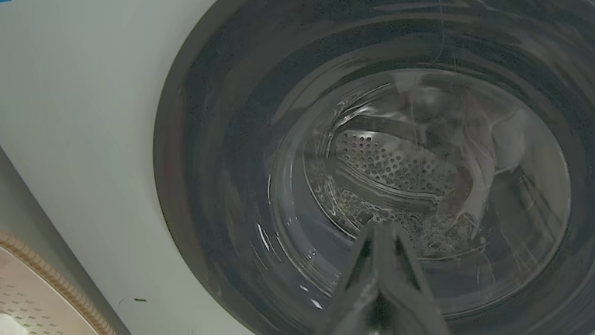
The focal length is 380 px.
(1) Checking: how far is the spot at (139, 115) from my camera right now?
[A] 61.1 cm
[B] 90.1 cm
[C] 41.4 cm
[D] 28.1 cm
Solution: [C]
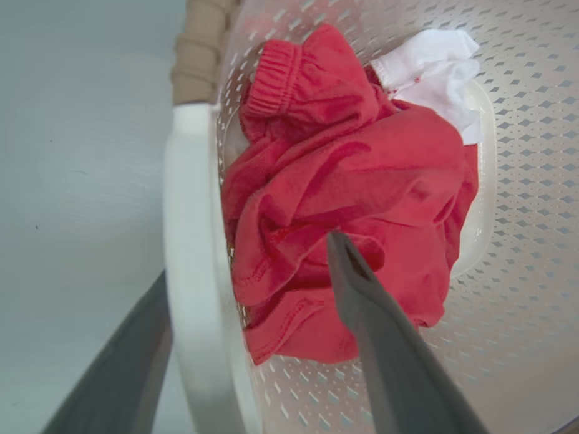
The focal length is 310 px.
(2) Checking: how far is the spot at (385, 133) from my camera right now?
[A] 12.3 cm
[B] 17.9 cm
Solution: [A]
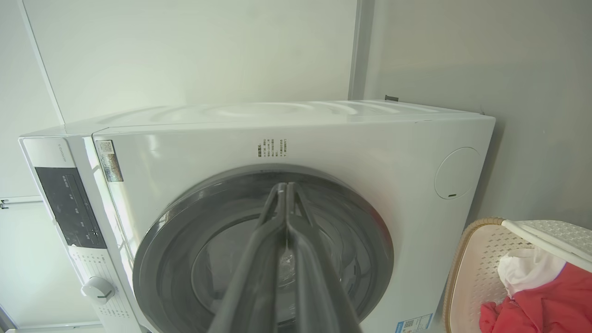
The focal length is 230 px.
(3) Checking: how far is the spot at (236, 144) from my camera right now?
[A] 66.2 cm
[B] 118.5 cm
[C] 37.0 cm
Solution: [C]
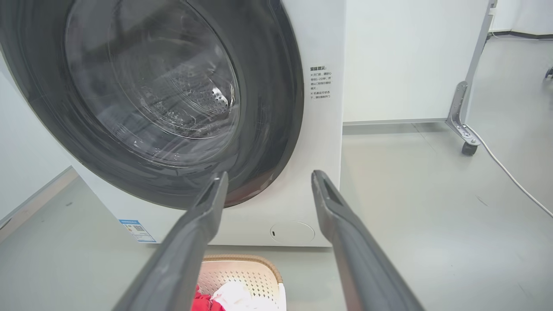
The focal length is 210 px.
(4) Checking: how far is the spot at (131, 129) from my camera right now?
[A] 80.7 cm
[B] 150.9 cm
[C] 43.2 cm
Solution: [C]
